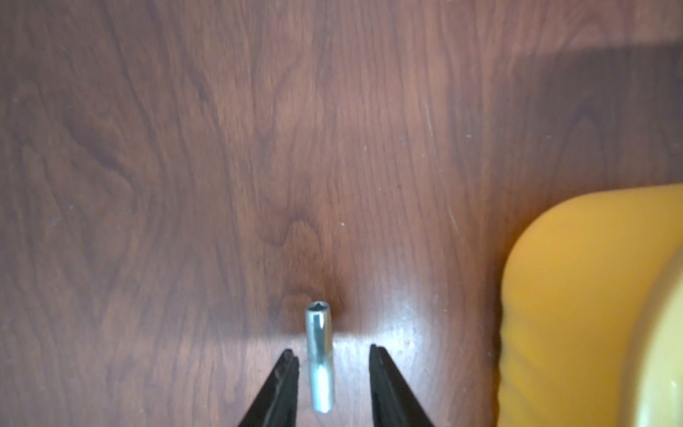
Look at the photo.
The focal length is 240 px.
> Can you tell me which way the gripper should slide sideways to avoid the box at (573, 295)?
Left.
> Tell me whether the box at (573, 295) is left or right of the slim socket at (318, 333) in the image.
Right.
> Quick one: is the slim socket at (318, 333) farther from the lens than the box at (573, 295), or closer?
Farther.
